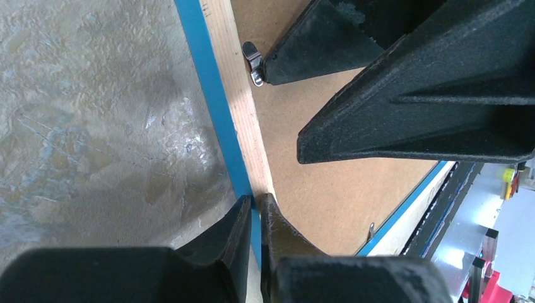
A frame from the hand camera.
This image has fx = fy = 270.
Q1. Estimate the distance between the fingertips and the small metal clip at x=251, y=53. (in m) Number only.
A1. 0.077

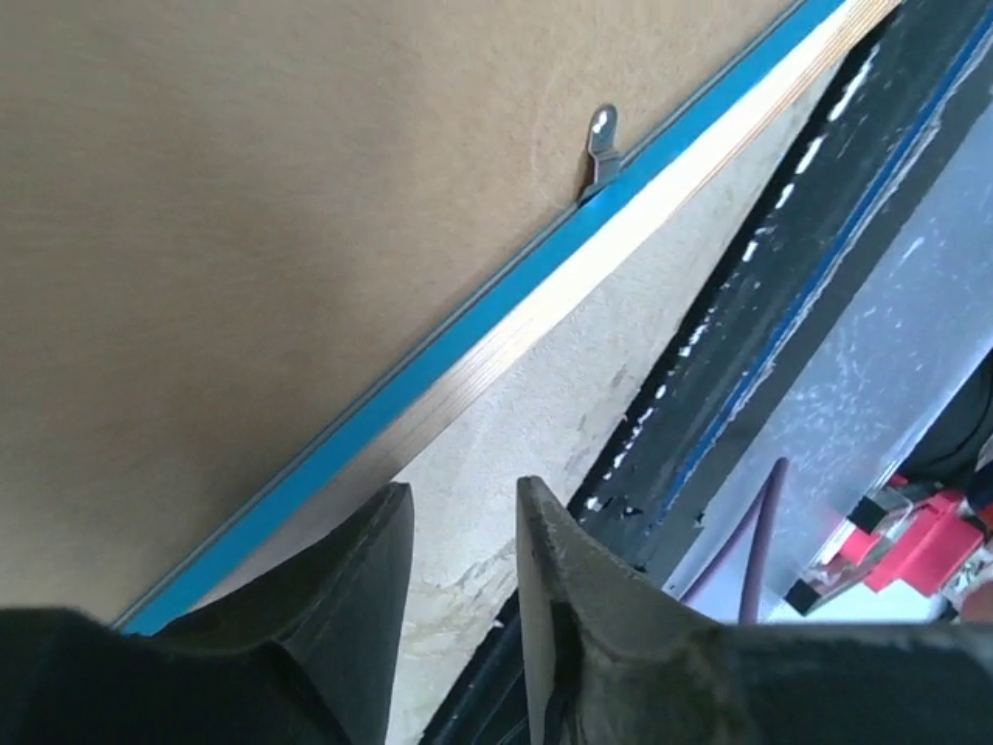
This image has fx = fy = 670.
Q2. Estimate the distance between the fingertips and the brown board at x=180, y=197. (in m) Number only.
A2. 0.082

